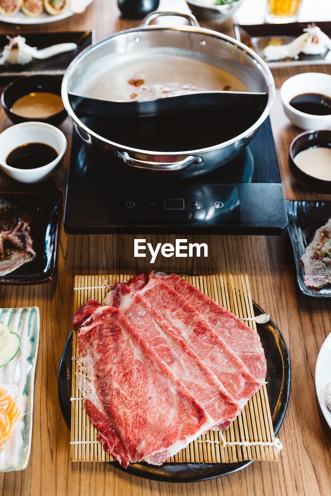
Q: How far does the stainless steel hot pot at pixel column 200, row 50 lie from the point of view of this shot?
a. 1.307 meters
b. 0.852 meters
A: b.
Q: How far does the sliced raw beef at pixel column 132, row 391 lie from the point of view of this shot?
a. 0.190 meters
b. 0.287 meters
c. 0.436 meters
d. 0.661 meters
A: d.
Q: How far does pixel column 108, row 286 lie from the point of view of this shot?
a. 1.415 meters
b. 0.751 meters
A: b.
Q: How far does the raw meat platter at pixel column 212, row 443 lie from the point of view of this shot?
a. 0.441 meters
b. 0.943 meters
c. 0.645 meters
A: c.
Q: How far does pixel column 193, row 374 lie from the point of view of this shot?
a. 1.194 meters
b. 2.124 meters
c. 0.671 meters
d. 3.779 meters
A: c.
